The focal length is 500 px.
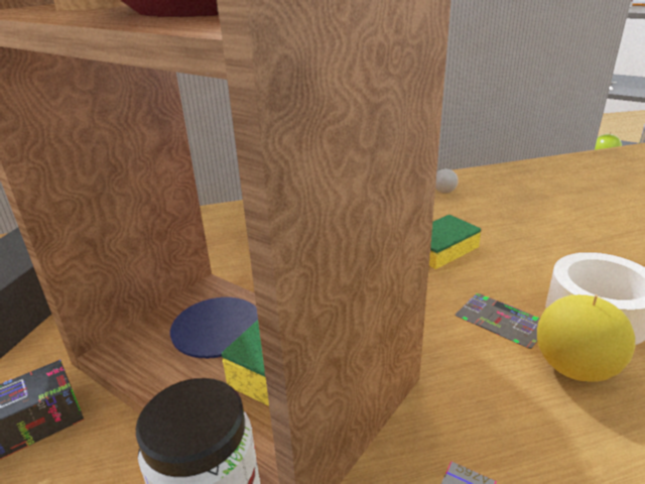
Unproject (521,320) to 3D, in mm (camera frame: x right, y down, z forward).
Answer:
(215, 84, 544)

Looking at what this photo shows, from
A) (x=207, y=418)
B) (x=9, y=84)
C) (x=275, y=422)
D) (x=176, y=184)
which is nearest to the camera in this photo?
(x=207, y=418)

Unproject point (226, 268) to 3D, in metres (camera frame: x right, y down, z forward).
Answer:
(-0.125, 0.035, 0.655)

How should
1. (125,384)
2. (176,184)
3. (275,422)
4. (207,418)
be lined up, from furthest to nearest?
(176,184) > (125,384) > (275,422) > (207,418)

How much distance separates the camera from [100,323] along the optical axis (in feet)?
1.664

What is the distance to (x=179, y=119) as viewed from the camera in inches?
20.35

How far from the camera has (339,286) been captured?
0.298 meters

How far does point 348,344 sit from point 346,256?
6.8 cm

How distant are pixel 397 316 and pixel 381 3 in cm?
22.3

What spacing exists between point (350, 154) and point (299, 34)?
7.4 centimetres

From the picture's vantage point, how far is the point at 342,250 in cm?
28.9

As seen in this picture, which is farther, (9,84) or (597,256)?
(597,256)

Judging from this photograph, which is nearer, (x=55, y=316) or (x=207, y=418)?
(x=207, y=418)

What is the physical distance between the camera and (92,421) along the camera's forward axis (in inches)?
17.59

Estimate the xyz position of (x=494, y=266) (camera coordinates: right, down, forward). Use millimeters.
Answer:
(217, 31, 636)

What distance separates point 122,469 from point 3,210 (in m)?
0.726

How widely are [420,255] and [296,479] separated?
182mm

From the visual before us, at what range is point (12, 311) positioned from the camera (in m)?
0.529

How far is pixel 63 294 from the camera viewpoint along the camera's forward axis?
466 mm

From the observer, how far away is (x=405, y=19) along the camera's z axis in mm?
276

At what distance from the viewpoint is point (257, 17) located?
0.189m

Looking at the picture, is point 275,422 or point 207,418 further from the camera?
point 275,422

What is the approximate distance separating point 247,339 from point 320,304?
0.184 m
